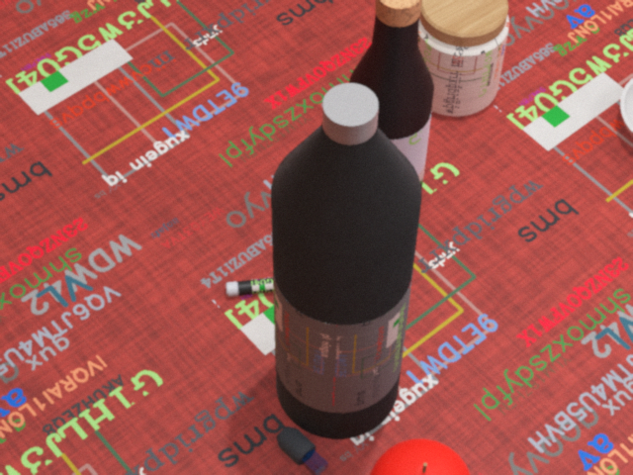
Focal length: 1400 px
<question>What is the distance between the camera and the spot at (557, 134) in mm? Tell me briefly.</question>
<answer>Maybe 1139 mm.</answer>
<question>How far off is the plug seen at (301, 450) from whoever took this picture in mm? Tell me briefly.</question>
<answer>Close to 960 mm.</answer>
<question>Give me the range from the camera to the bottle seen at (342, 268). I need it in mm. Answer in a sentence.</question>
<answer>Its depth is about 802 mm.</answer>
